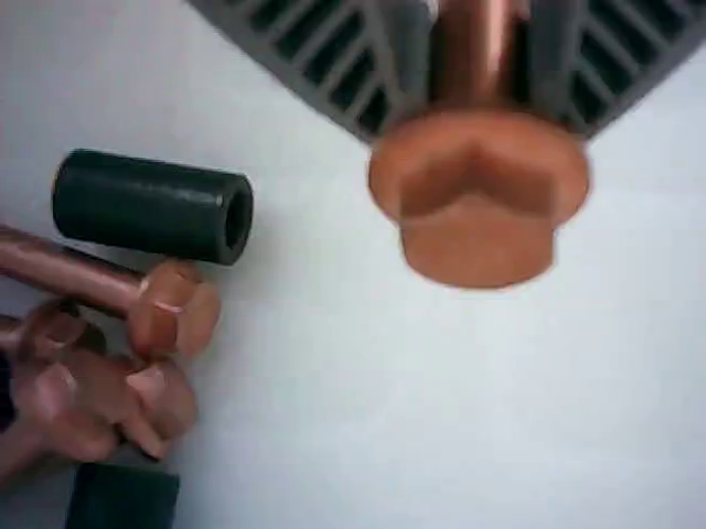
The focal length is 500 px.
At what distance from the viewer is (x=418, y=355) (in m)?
0.229

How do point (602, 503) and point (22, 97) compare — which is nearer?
point (22, 97)

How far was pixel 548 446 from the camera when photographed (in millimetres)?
248

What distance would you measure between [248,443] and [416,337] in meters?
0.098

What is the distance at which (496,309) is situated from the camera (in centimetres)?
22.1

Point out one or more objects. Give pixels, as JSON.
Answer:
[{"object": "bolt", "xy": [477, 198]}]

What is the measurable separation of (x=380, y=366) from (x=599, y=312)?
100 mm

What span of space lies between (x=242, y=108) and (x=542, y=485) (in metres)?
0.232

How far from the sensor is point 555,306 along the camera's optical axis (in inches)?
8.68

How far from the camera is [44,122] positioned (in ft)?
0.622

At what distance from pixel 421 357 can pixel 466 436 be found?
51mm

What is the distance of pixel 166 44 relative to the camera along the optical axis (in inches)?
7.10

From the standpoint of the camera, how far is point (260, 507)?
260 mm

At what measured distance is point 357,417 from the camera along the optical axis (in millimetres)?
241

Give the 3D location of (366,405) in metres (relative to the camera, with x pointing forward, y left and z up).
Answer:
(0.239, -0.012, -0.070)

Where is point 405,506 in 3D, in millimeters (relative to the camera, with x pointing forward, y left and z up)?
(261, -33, -129)
